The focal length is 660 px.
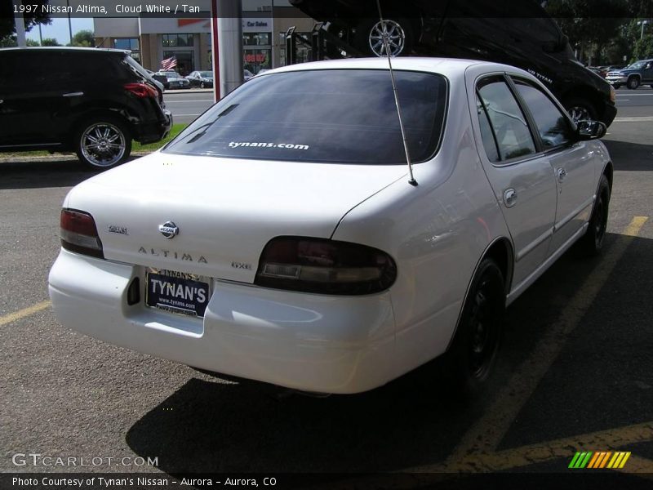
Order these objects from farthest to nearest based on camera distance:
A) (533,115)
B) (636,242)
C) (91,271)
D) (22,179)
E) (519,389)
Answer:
1. (22,179)
2. (636,242)
3. (533,115)
4. (519,389)
5. (91,271)

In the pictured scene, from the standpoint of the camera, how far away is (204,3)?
194 feet

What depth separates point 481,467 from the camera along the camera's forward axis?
2.77m

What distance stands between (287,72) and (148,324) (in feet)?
6.09

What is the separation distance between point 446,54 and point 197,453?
33.1 feet

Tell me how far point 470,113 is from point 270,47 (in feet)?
192

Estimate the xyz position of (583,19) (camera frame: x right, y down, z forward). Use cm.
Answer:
(2036, -1790, 5234)

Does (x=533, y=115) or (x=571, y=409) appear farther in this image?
(x=533, y=115)

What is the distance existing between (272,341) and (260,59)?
59.6 m

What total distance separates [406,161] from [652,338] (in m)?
2.17

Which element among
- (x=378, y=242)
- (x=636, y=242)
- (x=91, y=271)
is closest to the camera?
(x=378, y=242)

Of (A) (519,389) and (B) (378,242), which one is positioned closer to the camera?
(B) (378,242)

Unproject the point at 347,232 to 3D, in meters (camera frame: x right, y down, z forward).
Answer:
(0.08, -0.05, 2.41)

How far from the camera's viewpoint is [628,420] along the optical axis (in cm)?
311

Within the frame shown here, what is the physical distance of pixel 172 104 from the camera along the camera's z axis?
90.0 ft

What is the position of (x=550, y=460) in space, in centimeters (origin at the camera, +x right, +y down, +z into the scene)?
(95, 91, 281)

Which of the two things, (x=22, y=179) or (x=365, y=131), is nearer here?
(x=365, y=131)

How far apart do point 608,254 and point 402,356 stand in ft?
12.7

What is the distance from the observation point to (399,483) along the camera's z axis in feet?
8.77

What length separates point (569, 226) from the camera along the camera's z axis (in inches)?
180

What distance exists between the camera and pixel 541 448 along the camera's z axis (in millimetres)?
2895

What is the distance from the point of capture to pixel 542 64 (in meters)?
11.5

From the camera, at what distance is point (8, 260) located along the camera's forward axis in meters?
5.65
